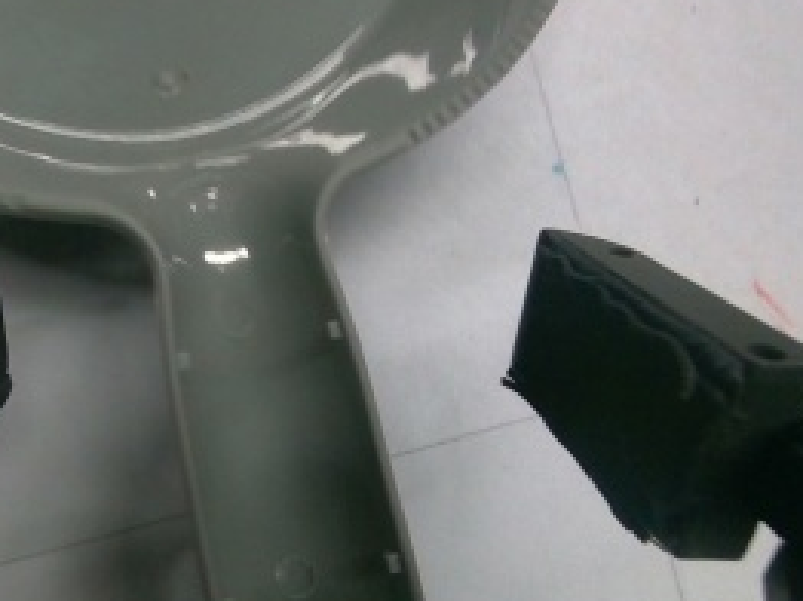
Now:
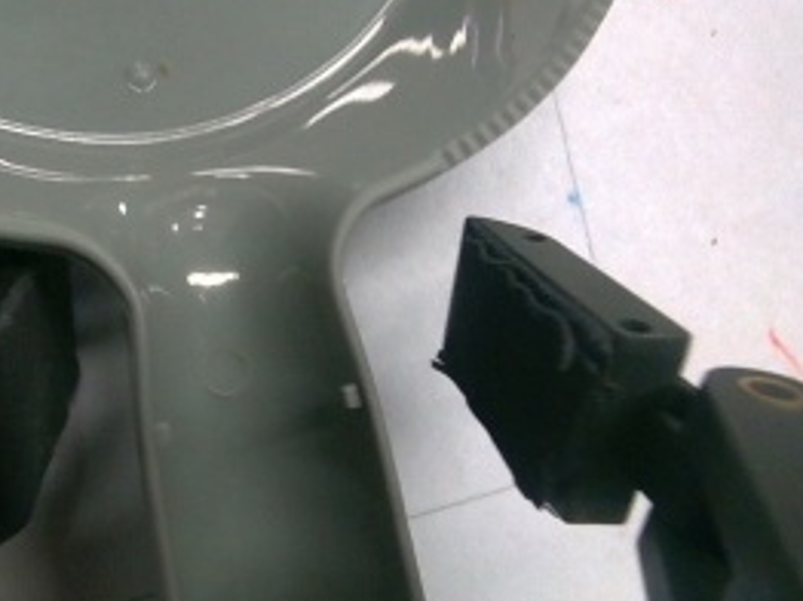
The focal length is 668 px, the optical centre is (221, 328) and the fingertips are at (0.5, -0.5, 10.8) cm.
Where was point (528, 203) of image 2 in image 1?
[515, 175]
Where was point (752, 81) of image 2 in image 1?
[733, 53]
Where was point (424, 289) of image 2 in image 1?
[421, 253]
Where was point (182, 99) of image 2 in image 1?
[201, 100]
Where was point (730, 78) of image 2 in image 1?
[712, 51]
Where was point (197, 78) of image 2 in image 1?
[214, 81]
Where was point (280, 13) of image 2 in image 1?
[283, 18]
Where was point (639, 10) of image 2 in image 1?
out of view
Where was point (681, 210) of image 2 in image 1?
[664, 174]
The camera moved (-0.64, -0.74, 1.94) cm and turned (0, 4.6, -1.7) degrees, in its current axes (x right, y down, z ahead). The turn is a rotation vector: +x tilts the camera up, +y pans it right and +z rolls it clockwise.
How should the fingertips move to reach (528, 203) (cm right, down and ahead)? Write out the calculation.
Same point in image 1: (515, 175)
Lens distortion: small
Without the rotation = (515, 175) rotated by (0, -4.6, 1.7) degrees = (457, 188)
Shift in x = 457 - 528 = -71 px
Pixels from centre = 457 - 221 = 236 px
Depth = (focal length * move right - pixels from centre * move ahead) / shift = (668 * (-0.64) - 236 * 1.94) / (-71) = (-427.52 - 457.84) / (-71) = -885.36 / (-71) = 12.5 cm
Right of the camera = (x - centre x) * depth / focal length = (528 - 221) * 12.5 / 668 = 5.7 cm
Down from the camera = (y - centre y) * depth / focal length = (203 - 328) * 12.5 / 668 = -2.3 cm
From the fingertips = (right, down, depth) - fingertips = (5.7, -2.3, 12.5) - (0.5, -0.5, 10.8) = (5.2, -1.8, 1.7) cm
If I closed now, would that point be between the fingertips? no
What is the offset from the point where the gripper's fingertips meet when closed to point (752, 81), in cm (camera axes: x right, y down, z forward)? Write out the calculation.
Same point in image 1: (733, 53)
Lens distortion: small
Without the rotation = (733, 53) rotated by (0, -4.6, 1.7) degrees = (660, 82)
Shift in x = 660 - 752 = -92 px
Pixels from centre = 660 - 221 = 439 px
Depth = (focal length * move right - pixels from centre * move ahead) / shift = (668 * (-0.64) - 439 * 1.94) / (-92) = (-427.52 - 851.66) / (-92) = -1279.18 / (-92) = 13.9 cm
Right of the camera ≈ 11.2 cm
Down from the camera ≈ -5.2 cm
From the fingertips = (right, down, depth) - fingertips = (11.2, -5.2, 13.9) - (0.5, -0.5, 10.8) = (10.7, -4.7, 3.1) cm
If I closed now, would that point be between the fingertips? no
